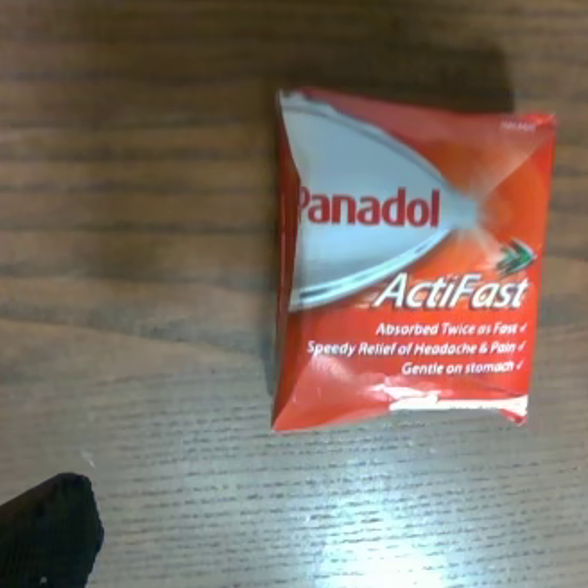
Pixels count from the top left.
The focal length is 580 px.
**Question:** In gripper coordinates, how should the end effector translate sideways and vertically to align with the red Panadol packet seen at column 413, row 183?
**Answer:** 14 mm to the right, 35 mm up

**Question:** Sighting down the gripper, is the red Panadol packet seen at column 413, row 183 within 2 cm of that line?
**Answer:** no

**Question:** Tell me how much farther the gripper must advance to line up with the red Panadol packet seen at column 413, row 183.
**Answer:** roughly 65 mm

